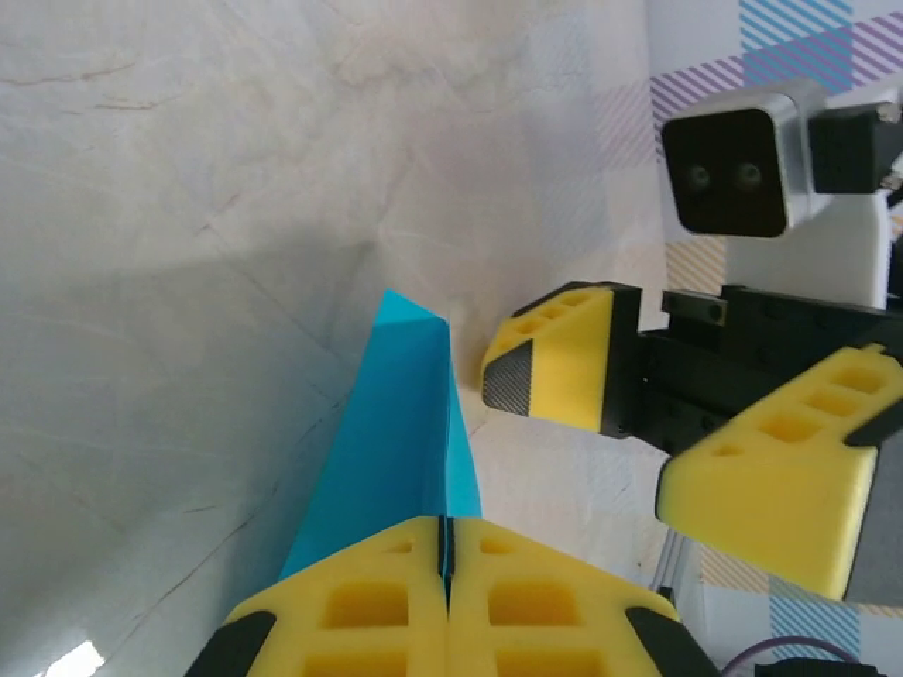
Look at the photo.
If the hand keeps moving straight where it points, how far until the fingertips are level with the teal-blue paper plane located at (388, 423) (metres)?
0.027
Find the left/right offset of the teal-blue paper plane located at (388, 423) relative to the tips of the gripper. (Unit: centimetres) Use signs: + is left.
1.2
